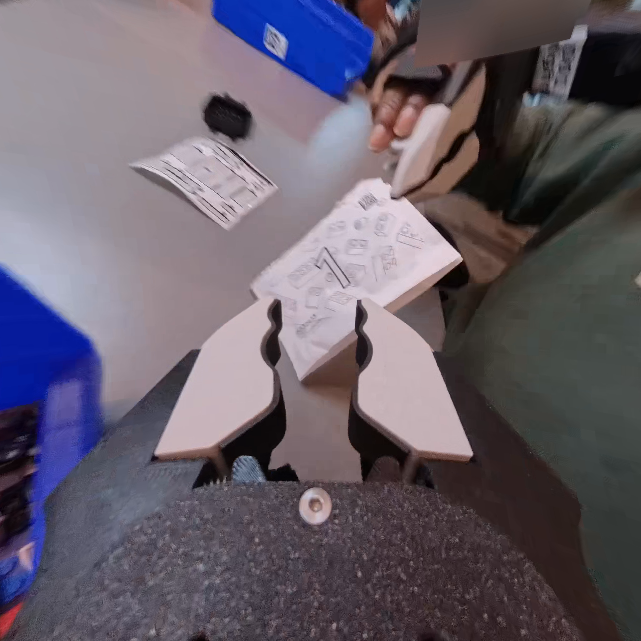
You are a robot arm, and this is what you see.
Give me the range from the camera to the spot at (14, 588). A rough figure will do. 4 inches
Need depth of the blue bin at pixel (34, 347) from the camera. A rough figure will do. 4 inches
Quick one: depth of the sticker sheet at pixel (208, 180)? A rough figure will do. 11 inches
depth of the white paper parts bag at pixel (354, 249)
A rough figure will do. 7 inches
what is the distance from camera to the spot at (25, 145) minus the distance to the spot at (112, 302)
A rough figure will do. 1 inch
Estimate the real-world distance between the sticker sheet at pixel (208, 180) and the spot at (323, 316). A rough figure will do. 8 inches
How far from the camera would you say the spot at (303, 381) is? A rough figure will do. 9 inches
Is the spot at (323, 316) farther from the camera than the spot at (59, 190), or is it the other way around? The spot at (59, 190)
